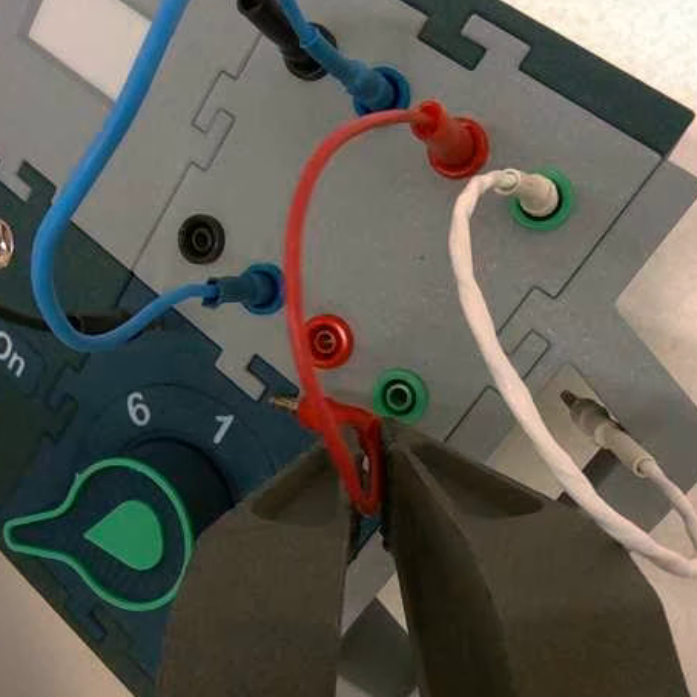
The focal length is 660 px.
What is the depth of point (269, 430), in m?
0.178
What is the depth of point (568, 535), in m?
0.082
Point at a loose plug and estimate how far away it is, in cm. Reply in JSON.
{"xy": [608, 427], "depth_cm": 14.5}
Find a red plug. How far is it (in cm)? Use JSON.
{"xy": [447, 135], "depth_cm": 13.1}
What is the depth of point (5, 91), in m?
0.204
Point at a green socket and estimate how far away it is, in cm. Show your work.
Position in the image: (396, 395)
Opposite edges: (373, 388), (427, 400)
Size in pixels = √((427 − 373)² + (400 − 388)²) = 55 px
Actual size ≈ 1.4 cm
Depth = focal length × actual size / size in pixels = 660 × 1.4 / 55 = 16.8 cm
